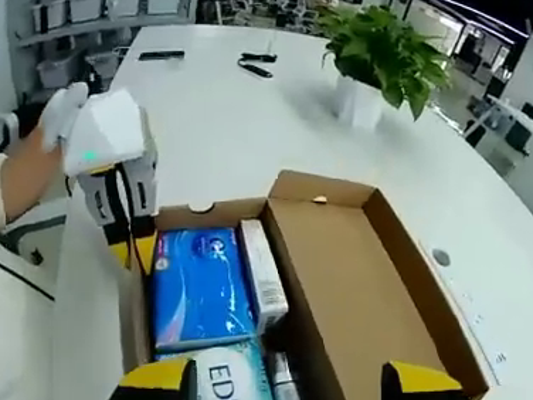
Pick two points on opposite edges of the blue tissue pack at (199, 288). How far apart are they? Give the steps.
Actual size ≈ 9.7 cm
Opposite edges: (153, 292), (247, 285)
Size in the image = √((247 − 153)² + (292 − 285)²) = 94 px
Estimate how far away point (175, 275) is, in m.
0.293
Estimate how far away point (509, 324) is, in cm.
40.8
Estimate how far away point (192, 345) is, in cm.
25.2
